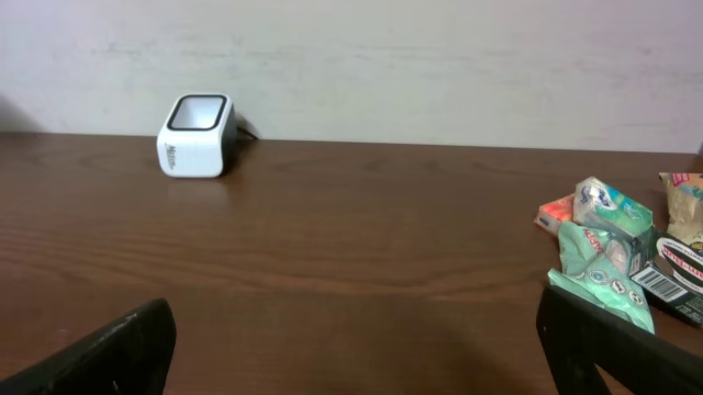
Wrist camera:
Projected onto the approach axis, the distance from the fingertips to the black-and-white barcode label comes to 15.6 centimeters.
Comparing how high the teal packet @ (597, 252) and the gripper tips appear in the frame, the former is higher.
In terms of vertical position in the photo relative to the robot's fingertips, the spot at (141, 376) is further down.
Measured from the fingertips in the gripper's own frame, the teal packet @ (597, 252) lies 21.9 centimeters right, 10.5 centimeters down and 19.3 centimeters forward.
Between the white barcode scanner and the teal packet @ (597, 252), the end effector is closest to the teal packet.
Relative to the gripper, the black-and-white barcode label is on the right.
